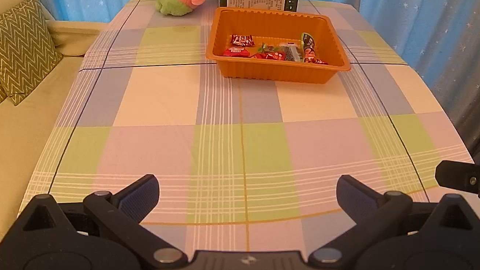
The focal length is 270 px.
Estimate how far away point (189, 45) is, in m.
0.62
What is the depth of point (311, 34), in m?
0.64
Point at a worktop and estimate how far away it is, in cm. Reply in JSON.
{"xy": [241, 136], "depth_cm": 43.5}
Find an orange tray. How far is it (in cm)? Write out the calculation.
Pixel: (273, 73)
Edge pixels: (208, 39), (343, 49)
Span in the image = √((343 - 208)² + (49 - 39)²) = 135 px
True span ≈ 27.3 cm
Depth = focal length × true span / span in the image = 270 × 27.3 / 135 = 54.6 cm
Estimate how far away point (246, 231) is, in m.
0.32
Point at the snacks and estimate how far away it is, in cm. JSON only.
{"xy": [273, 50], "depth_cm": 59.1}
